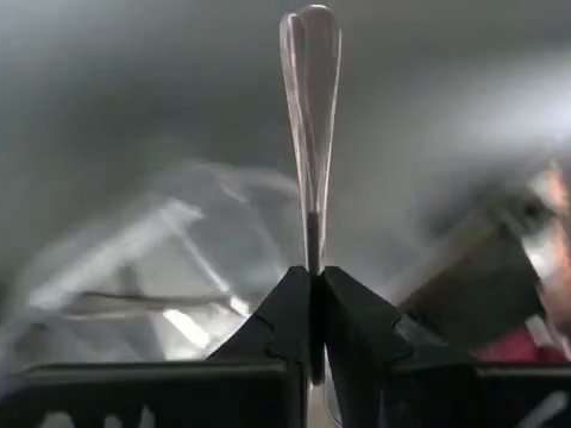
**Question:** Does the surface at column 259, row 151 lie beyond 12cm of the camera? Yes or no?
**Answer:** yes

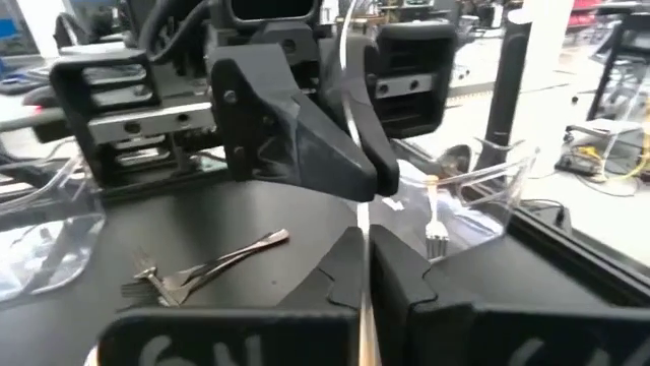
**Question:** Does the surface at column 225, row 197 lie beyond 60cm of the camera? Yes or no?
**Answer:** no

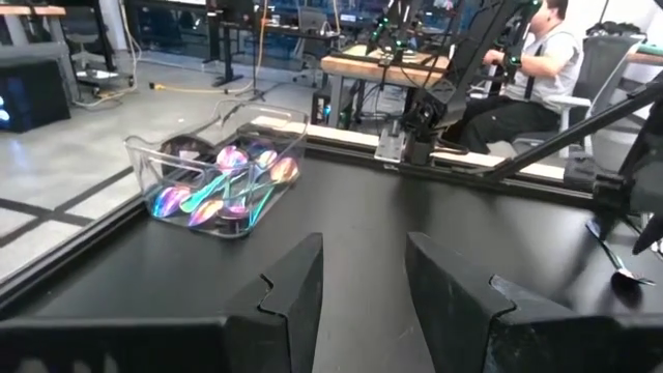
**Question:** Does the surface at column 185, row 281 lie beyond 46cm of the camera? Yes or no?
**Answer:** no

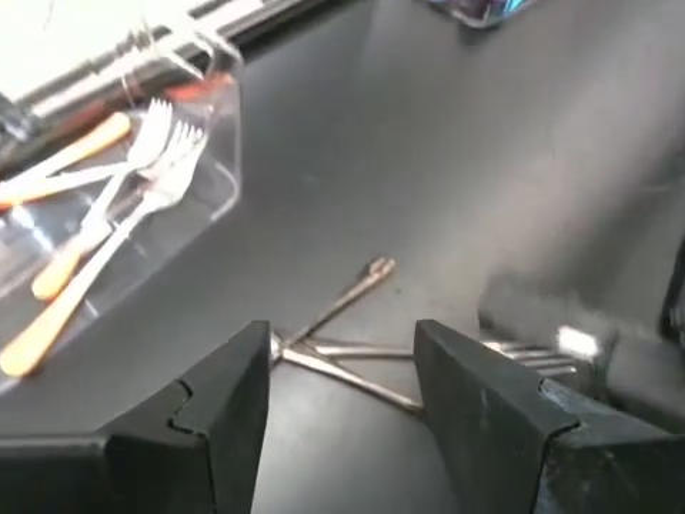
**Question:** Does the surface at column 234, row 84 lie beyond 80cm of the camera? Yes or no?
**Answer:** no

